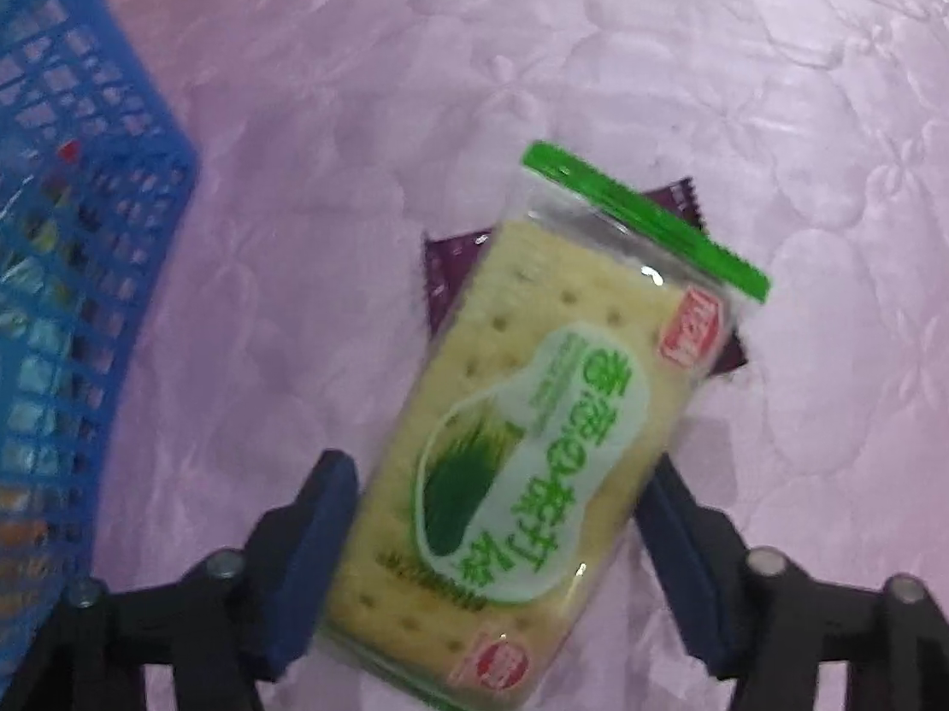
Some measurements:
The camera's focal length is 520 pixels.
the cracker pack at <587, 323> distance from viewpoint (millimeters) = 112
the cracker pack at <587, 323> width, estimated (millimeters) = 54
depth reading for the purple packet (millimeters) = 140
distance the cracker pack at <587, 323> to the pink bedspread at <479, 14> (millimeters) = 135
